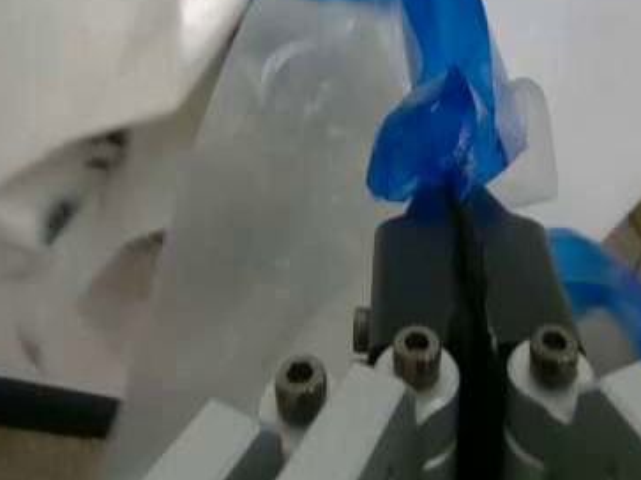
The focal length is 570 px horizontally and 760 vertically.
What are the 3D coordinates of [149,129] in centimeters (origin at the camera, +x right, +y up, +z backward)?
(-11.1, 5.5, -39.6)

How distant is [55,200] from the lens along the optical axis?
0.46m

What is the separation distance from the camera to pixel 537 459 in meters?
0.09

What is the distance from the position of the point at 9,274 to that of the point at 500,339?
46.0cm

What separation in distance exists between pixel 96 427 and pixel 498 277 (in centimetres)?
63.2

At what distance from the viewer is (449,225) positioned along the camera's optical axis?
0.12 m

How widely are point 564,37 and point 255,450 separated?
0.52 m

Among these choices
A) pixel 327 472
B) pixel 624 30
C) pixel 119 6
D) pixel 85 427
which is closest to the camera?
pixel 327 472

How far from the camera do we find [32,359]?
584 millimetres

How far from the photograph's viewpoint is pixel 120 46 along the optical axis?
16.67 inches

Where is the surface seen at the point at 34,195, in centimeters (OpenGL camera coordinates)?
(-20.4, 2.5, -44.5)

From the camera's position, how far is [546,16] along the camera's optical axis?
48.8 cm

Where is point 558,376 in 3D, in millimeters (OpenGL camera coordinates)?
(37, -16, -84)

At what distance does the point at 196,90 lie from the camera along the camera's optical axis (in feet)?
1.19

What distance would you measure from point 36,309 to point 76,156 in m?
0.16

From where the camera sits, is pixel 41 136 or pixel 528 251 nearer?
pixel 528 251

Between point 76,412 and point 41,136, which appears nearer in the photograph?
point 41,136

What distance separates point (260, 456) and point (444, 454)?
0.03 m

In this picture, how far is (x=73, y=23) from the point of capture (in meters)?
0.41

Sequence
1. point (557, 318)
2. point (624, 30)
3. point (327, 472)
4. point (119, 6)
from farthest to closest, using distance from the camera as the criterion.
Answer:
point (624, 30)
point (119, 6)
point (557, 318)
point (327, 472)

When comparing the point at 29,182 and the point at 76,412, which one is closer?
the point at 29,182

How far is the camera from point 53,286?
54.0 centimetres

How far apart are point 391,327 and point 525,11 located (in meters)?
0.45
